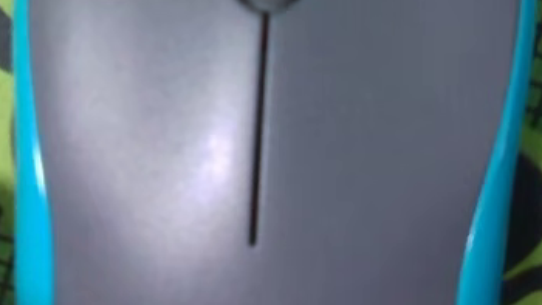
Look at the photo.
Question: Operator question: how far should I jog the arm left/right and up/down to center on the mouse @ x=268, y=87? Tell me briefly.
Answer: About 0.1 cm to the left and 2.9 cm up.

